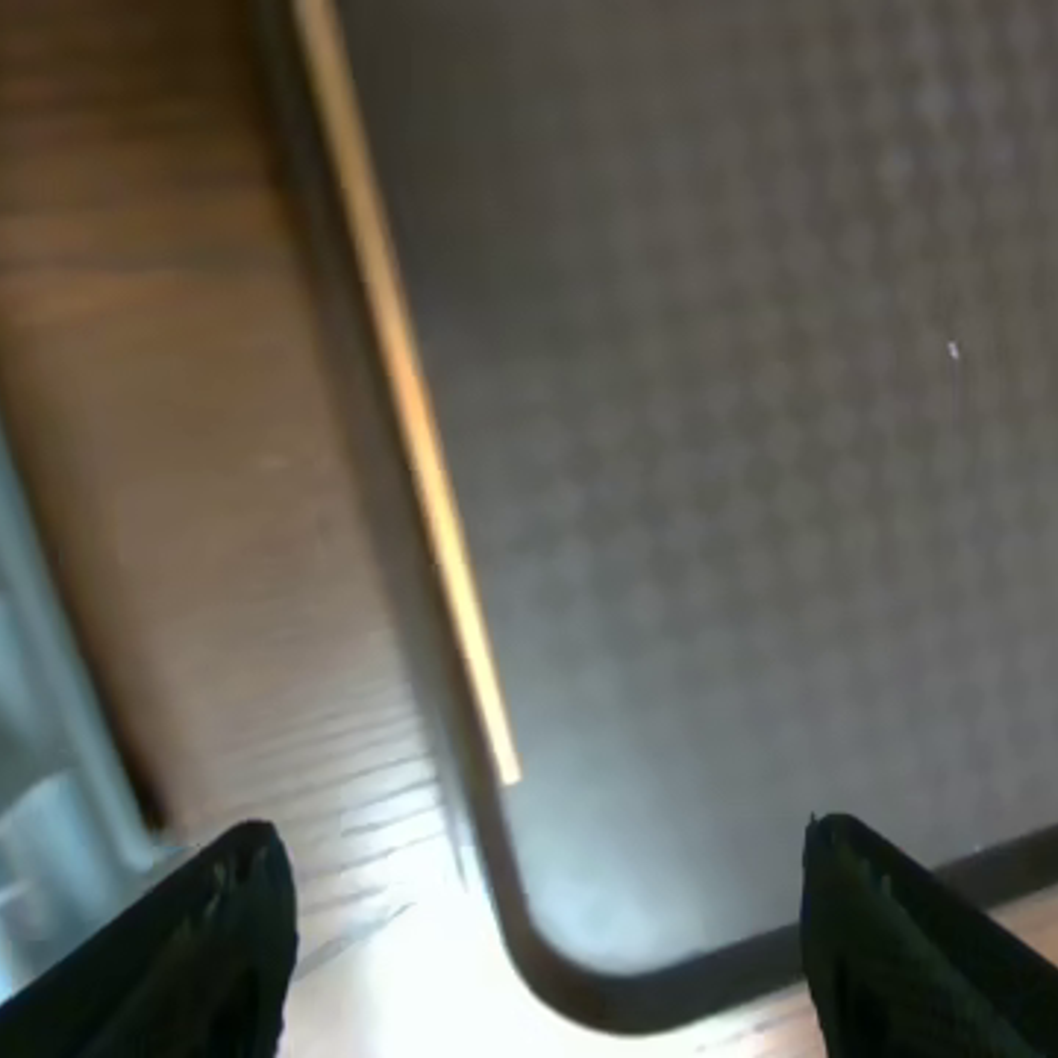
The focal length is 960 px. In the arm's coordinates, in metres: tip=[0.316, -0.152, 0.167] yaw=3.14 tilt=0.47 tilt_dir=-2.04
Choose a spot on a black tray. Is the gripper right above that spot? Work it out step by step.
Black tray: at (806, 280)
Going straight down, the gripper lands at: (391, 627)
Error right in the picture ≈ 0.122 m
Error up in the picture ≈ 0.101 m
Picture right, in the arm's axes = (cos(yaw), sin(yaw)) = (cos(3.14), sin(3.14)) = (-1.000, 0.002)
Picture up, in the arm's axes = (-sin(yaw), cos(yaw)) = (-0.002, -1.000)
Move = error right * picture right + error up * picture up = 0.122 * (-1.000, 0.002) + 0.101 * (-0.002, -1.000) = (-0.122, -0.101) m
Target = tip + move = (0.316, -0.152) + (-0.122, -0.101) = (0.194, -0.253) m
Distance to move = sqrt((-0.122)^2 + (-0.101)^2) = 0.158 m
Lined up (within 0.02 m)? 0.158 >= 0.02, so no
